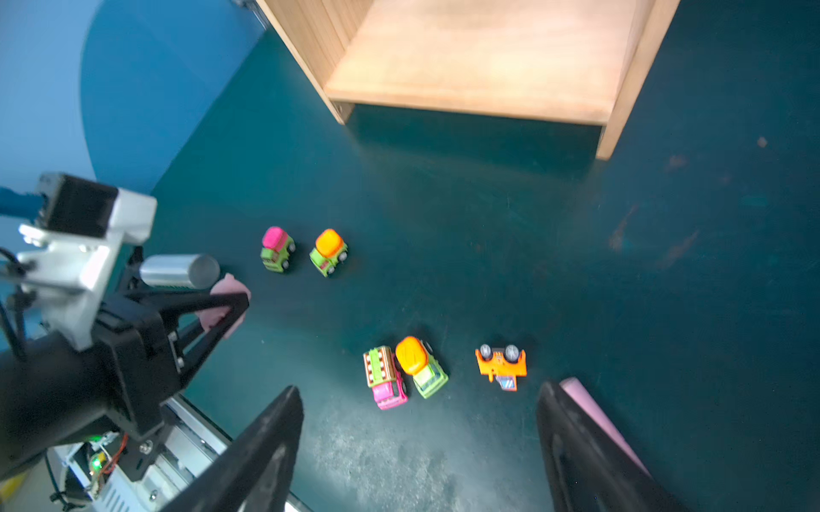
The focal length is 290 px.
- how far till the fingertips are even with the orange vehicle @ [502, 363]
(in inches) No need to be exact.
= 5
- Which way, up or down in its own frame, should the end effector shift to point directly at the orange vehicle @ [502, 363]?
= down
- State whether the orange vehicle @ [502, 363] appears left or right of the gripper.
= right
